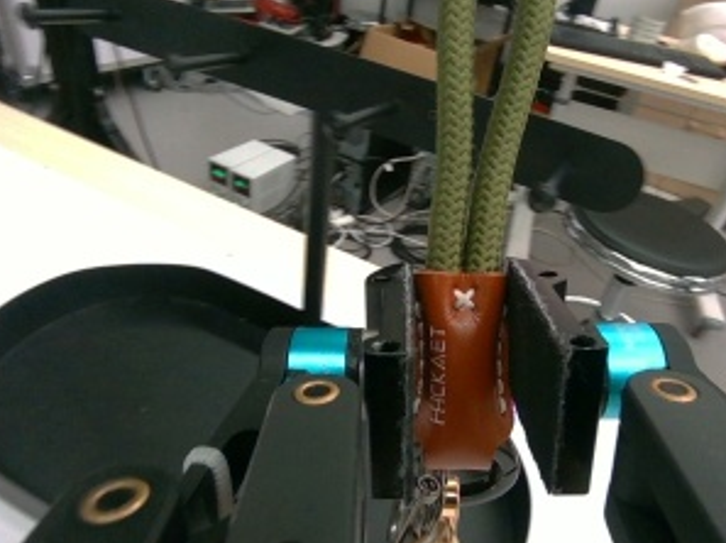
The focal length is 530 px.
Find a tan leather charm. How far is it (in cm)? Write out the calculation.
Position in the image: (465, 409)
Edges: (464, 275), (464, 468)
Size in pixels = 468 - 275 = 193 px
True size ≈ 3.2 cm
Depth = focal length · true size / size in pixels = 530 · 3.2 / 193 = 8.8 cm
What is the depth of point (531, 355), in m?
0.08
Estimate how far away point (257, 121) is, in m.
2.12
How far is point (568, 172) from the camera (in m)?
0.18
